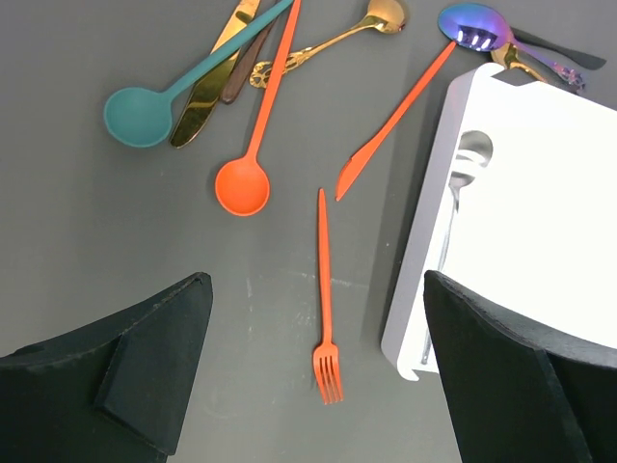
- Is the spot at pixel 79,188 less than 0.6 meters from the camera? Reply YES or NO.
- YES
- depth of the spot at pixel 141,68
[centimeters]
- 26.5 centimeters
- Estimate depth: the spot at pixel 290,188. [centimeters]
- 30.8 centimeters
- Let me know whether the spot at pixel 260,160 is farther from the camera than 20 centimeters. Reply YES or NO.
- YES
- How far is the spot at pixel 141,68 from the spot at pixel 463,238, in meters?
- 0.314 meters
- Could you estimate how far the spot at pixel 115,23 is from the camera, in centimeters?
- 25.8 centimeters
